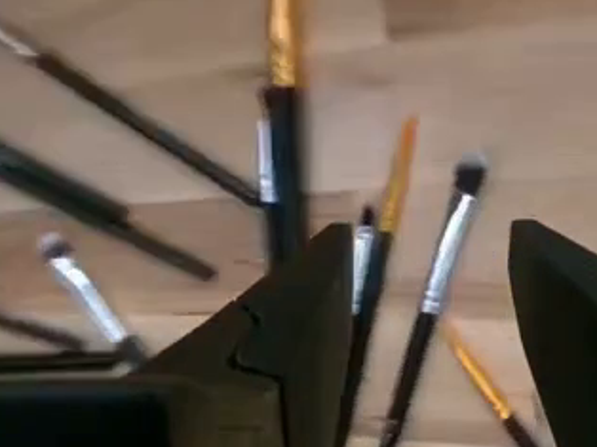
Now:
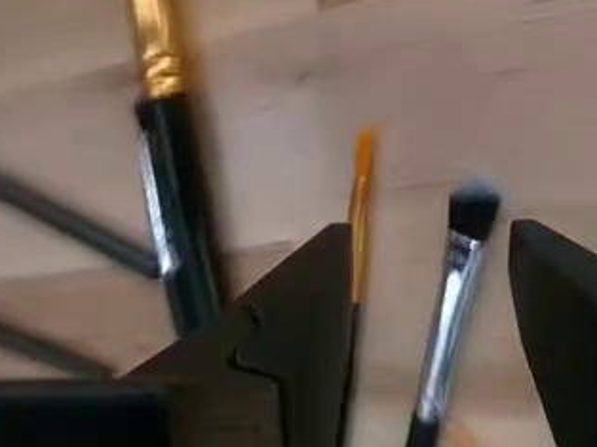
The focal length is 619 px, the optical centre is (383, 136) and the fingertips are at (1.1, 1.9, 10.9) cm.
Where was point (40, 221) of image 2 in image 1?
[184, 163]
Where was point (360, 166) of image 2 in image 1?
[402, 144]
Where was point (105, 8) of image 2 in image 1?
[250, 28]
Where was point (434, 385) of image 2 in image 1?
[433, 290]
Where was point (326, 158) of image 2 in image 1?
[380, 138]
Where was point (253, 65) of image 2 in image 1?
[340, 73]
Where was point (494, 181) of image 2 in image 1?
[485, 159]
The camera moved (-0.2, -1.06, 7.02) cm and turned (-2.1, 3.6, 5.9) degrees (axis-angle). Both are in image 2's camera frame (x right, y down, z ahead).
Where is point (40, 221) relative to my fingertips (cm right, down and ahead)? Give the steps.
Same point in image 1: (184, 163)
Lens distortion: small
With the camera's turn undone = (184, 163) rotated by (2.1, -3.6, -5.9) degrees = (143, 163)
Parallax in x = 143 - 40 = 103 px
Pixels from centre = 143 - 383 = -240 px
Depth = (focal length * move right - pixels from centre * move ahead) / parallax = (619 * (-0.2) - (-240) * 7.02) / 103 = (-123.8 - (-1684.8)) / 103 = 1561 / 103 = 15.2 cm
Right of the camera = (x - centre x) * depth / focal length = (40 - 383) * 15.2 / 619 = -8.4 cm
Down from the camera = (y - centre y) * depth / focal length = (221 - 136) * 15.2 / 619 = 2.1 cm
Offset = (right, down, depth) - fingertips = (-8.4, 2.1, 15.2) - (1.1, 1.9, 10.9) = (-9.5, 0.2, 4.3) cm
Is that point where the fingertips would close? no
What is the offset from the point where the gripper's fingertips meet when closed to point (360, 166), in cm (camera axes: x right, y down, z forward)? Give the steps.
Same point in image 1: (402, 144)
Lens distortion: small
With the camera's turn undone = (402, 144) rotated by (2.1, -3.6, -5.9) degrees = (363, 121)
Parallax in y = 121 - 166 = -45 px
Pixels from centre = 121 - 136 = -15 px
Depth = (focal length * move down - pixels from centre * move ahead) / parallax = (619 * (-1.06) - (-15) * 7.02) / (-45) = (-656.14 - (-105.3)) / (-45) = -550.84 / (-45) = 12.2 cm
Right of the camera = (x - centre x) * depth / focal length = (360 - 383) * 12.2 / 619 = -0.5 cm
Down from the camera = (y - centre y) * depth / focal length = (166 - 136) * 12.2 / 619 = 0.6 cm
Offset = (right, down, depth) - fingertips = (-0.5, 0.6, 12.2) - (1.1, 1.9, 10.9) = (-1.6, -1.3, 1.3) cm
Is that point where the fingertips would close? no
